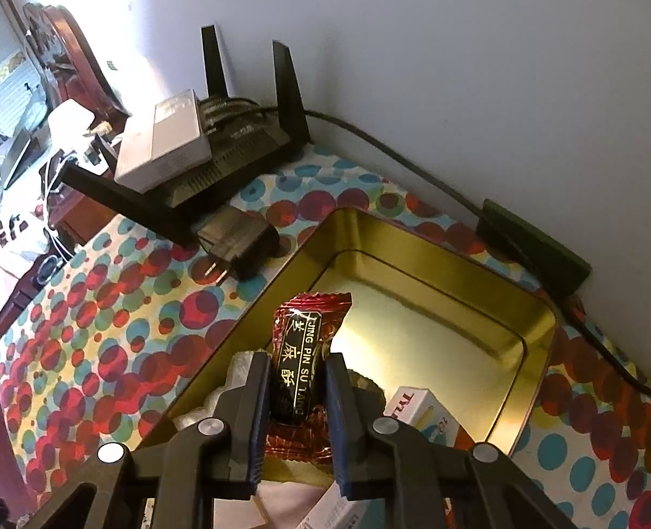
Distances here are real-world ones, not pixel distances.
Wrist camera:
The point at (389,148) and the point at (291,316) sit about twenty centimetres from each other.
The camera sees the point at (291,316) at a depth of twelve centimetres.
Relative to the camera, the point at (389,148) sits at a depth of twenty-seven centimetres.
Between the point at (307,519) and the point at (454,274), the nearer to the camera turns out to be the point at (307,519).
